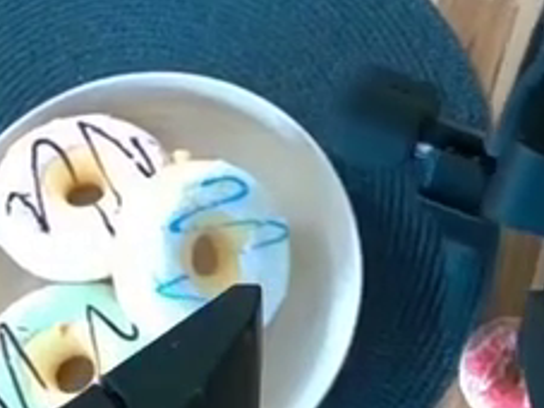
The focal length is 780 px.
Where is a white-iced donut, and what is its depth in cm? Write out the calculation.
Pixel: (202, 243)
Endpoints: (118, 247), (288, 247)
Size in pixels = 288 - 118 = 170 px
Physical size ≈ 7.8 cm
Distance from the camera = focal length × physical size / size in pixels = 780 × 7.8 / 170 = 35.8 cm
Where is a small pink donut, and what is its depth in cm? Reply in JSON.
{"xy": [494, 394], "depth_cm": 35.4}
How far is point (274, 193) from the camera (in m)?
0.389
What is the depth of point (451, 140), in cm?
32.3
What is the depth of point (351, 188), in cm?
40.2
